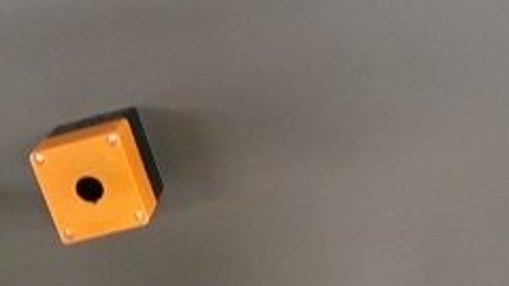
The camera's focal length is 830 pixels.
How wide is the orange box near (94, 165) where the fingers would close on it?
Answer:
Around 8.6 cm, I'd say.
